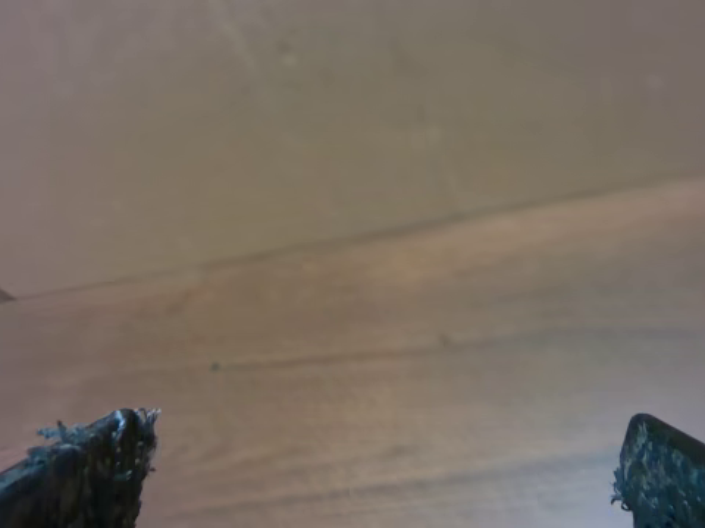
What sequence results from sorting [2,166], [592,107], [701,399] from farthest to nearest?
[2,166] → [592,107] → [701,399]

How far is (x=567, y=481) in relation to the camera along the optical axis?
1.018ft

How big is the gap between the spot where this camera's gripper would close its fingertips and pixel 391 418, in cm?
32.5

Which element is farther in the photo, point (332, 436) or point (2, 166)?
point (2, 166)

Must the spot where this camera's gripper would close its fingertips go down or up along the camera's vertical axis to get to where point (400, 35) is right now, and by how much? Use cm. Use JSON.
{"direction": "up", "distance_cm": 22.8}

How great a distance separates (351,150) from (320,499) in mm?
329

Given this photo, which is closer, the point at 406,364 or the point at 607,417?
the point at 607,417

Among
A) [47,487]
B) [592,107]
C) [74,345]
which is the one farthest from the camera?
[74,345]

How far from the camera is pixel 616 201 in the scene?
17.42 inches

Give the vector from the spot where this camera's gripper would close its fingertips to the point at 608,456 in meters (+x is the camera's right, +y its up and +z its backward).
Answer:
(0.166, -0.097, -0.214)

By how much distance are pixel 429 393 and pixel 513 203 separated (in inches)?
9.02

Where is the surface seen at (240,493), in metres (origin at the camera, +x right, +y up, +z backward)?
(-0.097, -0.200, -0.423)

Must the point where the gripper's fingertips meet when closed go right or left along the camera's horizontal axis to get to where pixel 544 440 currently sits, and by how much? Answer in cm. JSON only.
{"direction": "right", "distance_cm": 13.1}

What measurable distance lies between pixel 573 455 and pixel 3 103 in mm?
661

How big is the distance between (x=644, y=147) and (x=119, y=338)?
2.206 ft

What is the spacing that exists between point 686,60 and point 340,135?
0.31 metres

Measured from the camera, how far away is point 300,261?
60.4 centimetres

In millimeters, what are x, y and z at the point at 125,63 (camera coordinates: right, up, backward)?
(-219, 195, -479)

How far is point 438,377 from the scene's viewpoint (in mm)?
409

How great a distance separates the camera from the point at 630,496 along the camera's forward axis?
8.7 centimetres

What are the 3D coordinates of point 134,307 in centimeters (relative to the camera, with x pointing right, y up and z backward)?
(-31.1, -6.2, -71.0)

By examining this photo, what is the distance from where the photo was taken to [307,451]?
0.42 m

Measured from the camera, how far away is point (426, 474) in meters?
0.36

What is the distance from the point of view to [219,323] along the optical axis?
59.6 centimetres

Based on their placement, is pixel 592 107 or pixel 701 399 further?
pixel 592 107

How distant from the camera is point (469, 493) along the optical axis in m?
0.34

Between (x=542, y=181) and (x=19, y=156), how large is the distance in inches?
24.19
